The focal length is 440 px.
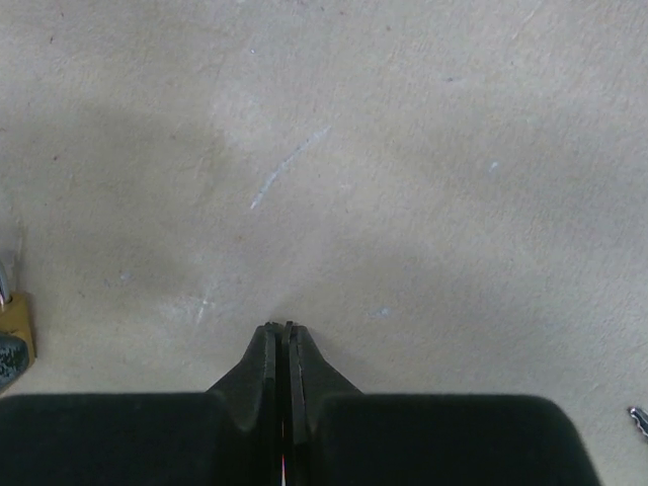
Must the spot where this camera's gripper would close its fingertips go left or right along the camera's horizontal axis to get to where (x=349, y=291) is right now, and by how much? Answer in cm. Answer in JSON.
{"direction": "right", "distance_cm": 2.2}

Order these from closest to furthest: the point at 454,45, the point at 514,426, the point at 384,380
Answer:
the point at 514,426, the point at 454,45, the point at 384,380

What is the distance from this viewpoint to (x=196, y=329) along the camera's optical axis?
0.155 meters

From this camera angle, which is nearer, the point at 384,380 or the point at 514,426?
the point at 514,426

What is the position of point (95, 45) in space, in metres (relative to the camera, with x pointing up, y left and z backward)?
(0.065, 0.075, -0.139)

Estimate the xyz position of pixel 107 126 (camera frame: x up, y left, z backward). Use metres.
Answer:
(0.039, 0.073, -0.143)

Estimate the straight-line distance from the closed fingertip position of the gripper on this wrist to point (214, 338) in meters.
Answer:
0.028

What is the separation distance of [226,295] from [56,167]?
0.074 meters

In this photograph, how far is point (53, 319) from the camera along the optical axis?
0.157 metres

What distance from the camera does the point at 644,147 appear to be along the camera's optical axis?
13.8 centimetres

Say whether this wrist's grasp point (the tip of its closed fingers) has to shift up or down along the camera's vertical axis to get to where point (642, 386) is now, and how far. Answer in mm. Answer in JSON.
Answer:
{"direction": "down", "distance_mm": 19}

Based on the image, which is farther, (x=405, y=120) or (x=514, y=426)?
(x=405, y=120)

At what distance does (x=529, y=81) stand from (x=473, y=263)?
0.057 metres

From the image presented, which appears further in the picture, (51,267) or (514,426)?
(51,267)

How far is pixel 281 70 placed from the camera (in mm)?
138

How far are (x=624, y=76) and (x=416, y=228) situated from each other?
7.3 centimetres

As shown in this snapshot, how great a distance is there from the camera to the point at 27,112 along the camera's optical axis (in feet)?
0.470

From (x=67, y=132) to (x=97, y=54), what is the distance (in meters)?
0.028

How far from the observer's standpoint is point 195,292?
152 mm

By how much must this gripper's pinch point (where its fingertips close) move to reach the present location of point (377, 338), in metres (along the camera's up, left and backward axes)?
(-0.005, -0.031, -0.005)

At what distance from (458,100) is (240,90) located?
0.068 m

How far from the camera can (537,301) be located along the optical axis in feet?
0.484

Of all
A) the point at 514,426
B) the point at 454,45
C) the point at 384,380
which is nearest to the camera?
the point at 514,426

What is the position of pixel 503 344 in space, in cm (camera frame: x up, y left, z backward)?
(-3.4, -6.0, -15.1)

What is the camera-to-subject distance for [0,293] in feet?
0.473

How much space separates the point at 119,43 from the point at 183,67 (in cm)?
2.3

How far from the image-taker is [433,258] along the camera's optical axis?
0.147 metres
